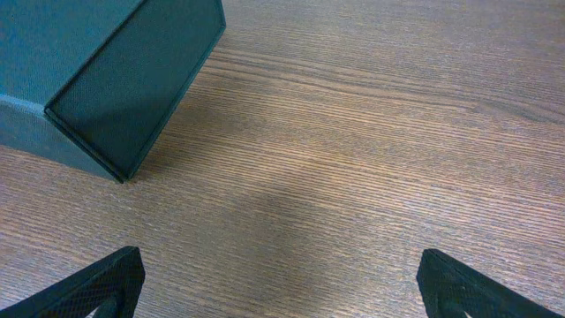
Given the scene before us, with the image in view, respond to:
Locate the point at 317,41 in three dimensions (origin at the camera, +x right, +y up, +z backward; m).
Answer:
(0.036, 0.112, -0.275)

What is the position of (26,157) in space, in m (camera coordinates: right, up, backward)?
(-0.199, 0.000, -0.223)

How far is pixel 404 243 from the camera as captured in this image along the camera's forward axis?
179 millimetres

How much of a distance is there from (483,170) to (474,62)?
0.112 metres

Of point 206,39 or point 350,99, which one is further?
point 206,39

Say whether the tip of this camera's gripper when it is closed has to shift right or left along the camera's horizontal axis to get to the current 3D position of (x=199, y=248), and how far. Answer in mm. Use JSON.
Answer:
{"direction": "left", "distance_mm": 51}

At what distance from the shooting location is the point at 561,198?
189 millimetres

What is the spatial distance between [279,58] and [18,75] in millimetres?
186

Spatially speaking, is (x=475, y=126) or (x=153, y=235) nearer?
(x=153, y=235)

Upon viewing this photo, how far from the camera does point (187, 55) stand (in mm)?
237

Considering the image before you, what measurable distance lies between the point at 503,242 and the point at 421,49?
17.8 centimetres

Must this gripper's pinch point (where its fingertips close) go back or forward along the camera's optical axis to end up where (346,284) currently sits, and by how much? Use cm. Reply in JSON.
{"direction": "forward", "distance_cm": 7.4}

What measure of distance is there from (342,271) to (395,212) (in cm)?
5.3

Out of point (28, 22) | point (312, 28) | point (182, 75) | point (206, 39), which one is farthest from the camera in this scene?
point (312, 28)

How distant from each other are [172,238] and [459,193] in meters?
0.194

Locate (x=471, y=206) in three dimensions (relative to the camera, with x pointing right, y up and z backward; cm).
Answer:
(12.7, -3.2, -18.8)

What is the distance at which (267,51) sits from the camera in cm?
27.1

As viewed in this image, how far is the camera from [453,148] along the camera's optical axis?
210 mm

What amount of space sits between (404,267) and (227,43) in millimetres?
243

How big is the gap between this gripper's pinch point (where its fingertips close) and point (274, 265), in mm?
87

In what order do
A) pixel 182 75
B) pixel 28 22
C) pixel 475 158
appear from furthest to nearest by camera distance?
pixel 182 75 > pixel 475 158 > pixel 28 22

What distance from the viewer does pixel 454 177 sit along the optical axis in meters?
0.199

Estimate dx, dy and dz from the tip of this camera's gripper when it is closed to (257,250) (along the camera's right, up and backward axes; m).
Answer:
(-0.014, -0.023, -0.086)

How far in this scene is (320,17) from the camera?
11.55 inches

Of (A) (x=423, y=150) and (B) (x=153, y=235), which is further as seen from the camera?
(A) (x=423, y=150)

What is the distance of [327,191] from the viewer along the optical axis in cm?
19.8

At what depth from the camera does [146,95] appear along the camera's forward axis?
0.201 m
